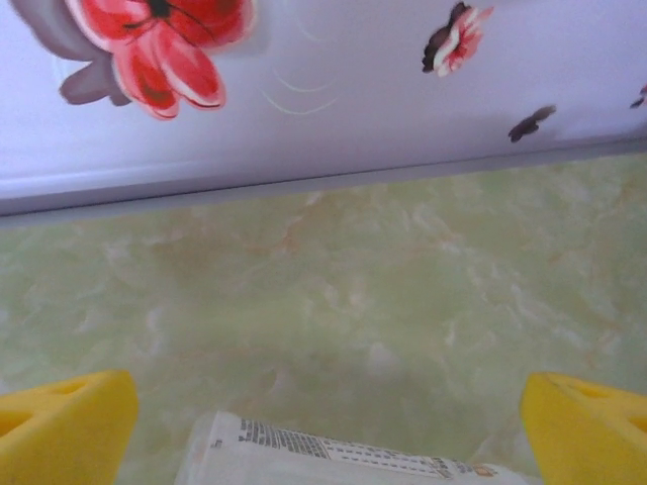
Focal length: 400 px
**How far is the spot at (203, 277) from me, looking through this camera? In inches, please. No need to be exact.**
9 inches, roughly.

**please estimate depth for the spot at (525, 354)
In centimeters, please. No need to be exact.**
About 25 centimeters from the camera.

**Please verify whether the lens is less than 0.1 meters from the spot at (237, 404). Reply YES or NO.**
NO

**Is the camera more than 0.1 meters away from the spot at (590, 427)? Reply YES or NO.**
NO

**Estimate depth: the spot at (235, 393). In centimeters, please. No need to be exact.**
I'd say 20 centimeters.

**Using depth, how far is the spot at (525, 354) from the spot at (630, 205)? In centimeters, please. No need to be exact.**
Best guess: 20 centimeters.

